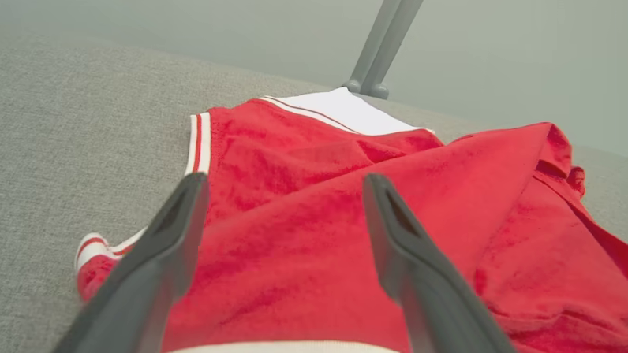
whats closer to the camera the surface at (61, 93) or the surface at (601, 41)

surface at (61, 93)

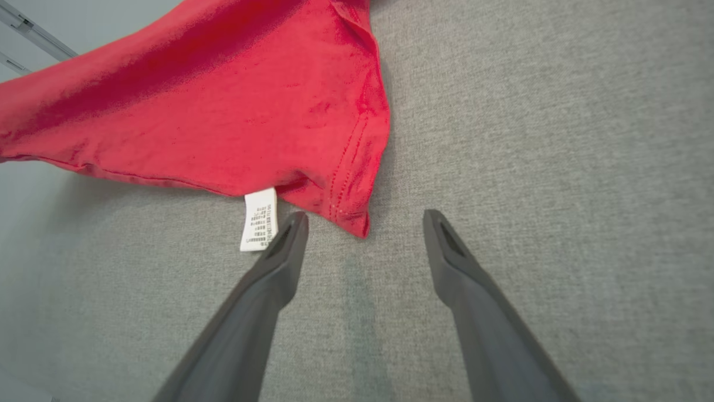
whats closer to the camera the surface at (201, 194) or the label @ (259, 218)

label @ (259, 218)

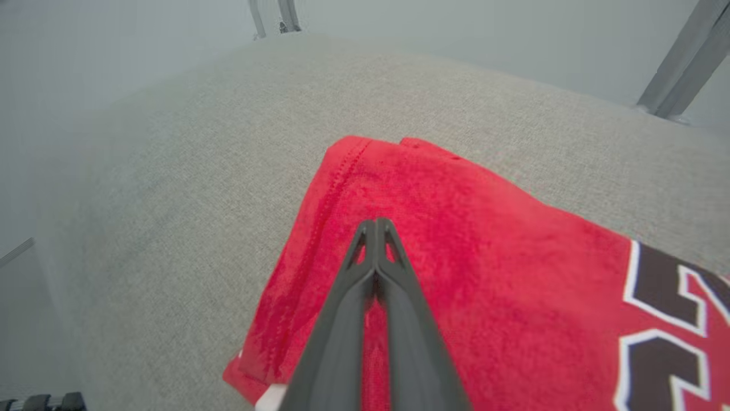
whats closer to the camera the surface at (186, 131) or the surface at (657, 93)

surface at (186, 131)

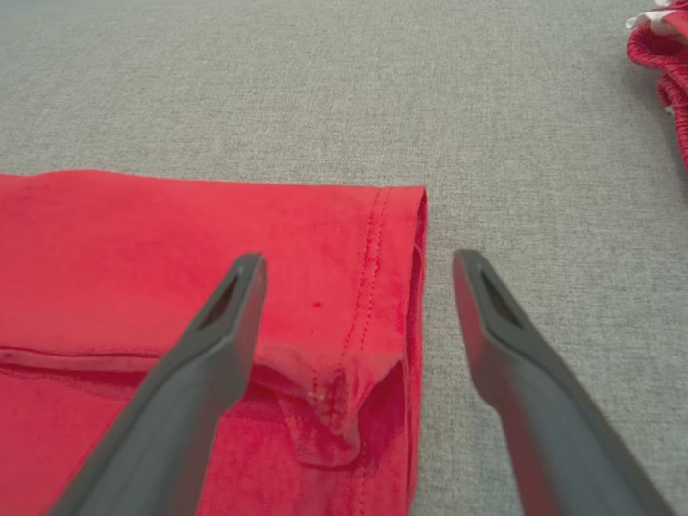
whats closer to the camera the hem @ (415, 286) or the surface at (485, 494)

surface at (485, 494)

